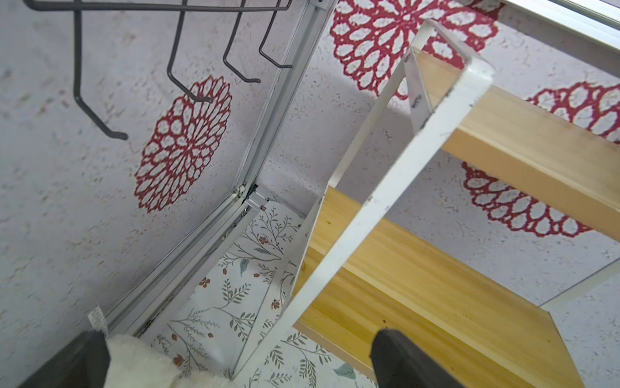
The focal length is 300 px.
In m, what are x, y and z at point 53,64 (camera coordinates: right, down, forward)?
(-0.141, -0.067, 0.136)

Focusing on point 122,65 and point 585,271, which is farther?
point 585,271

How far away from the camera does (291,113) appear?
1.841 ft

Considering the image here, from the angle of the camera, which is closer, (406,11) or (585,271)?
(406,11)

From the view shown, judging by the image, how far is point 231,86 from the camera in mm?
340

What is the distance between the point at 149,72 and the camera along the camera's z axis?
8.07 inches

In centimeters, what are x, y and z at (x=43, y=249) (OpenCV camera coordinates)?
(-21.3, 4.3, 20.3)

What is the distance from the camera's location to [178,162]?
32.3cm

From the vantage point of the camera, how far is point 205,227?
48.6 cm

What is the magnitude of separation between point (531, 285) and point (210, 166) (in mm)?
535

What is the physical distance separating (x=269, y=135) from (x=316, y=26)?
0.624 ft

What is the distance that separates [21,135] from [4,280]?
0.118m

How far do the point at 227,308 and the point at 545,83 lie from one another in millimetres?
490

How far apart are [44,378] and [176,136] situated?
10.51 inches

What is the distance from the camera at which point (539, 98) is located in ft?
1.477

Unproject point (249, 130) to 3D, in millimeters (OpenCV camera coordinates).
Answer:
(-104, -98, 477)

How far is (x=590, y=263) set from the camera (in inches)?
20.53

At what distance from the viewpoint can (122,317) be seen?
0.330 metres

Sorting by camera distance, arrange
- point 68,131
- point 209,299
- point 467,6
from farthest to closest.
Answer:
1. point 467,6
2. point 209,299
3. point 68,131

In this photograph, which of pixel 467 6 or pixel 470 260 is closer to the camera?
pixel 467 6

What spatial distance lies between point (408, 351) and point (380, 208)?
0.320 feet

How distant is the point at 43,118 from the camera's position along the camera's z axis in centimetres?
14.7

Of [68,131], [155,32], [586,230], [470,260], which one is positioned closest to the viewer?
[68,131]
